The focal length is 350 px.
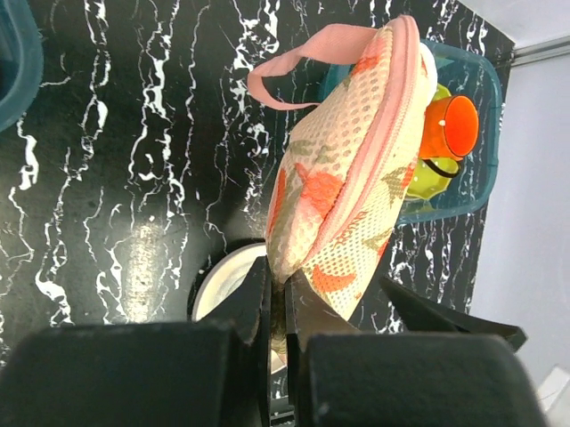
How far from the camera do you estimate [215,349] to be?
0.035m

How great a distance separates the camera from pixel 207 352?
0.110 ft

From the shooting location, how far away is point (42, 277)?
34.9 cm

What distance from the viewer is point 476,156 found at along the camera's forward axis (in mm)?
713

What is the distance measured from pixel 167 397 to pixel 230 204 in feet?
1.376

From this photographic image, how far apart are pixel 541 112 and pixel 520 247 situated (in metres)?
0.291

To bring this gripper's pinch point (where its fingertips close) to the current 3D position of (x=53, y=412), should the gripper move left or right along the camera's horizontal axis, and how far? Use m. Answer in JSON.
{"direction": "left", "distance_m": 0.018}

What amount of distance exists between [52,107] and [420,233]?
0.590 m

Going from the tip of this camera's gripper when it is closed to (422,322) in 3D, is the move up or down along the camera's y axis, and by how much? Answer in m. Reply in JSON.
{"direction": "down", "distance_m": 0.073}

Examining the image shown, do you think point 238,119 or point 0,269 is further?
point 238,119

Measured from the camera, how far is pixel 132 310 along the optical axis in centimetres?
39.7

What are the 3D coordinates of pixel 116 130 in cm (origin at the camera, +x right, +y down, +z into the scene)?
(-18.1, -9.2, 36.7)

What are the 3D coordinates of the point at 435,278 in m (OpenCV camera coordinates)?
(0.299, 0.124, 0.691)

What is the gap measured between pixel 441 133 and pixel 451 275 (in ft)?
1.178

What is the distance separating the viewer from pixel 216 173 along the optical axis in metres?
0.430

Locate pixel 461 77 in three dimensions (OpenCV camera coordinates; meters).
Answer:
(0.306, -0.243, 0.600)

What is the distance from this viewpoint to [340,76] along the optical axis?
0.404 metres

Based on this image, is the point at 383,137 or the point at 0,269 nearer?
the point at 383,137

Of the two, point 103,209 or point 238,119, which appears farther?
point 238,119

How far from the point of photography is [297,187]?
0.115 meters

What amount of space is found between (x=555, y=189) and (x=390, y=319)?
435 millimetres

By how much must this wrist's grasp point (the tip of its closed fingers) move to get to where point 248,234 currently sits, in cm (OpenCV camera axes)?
(-4.8, 0.4, 31.4)

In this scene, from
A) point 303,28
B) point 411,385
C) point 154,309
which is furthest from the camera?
point 303,28

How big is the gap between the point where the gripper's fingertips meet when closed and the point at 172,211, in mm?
291

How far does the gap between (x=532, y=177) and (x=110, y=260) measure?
0.809m

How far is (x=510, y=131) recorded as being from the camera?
0.775m

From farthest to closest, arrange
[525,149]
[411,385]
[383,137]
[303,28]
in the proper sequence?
1. [525,149]
2. [303,28]
3. [383,137]
4. [411,385]
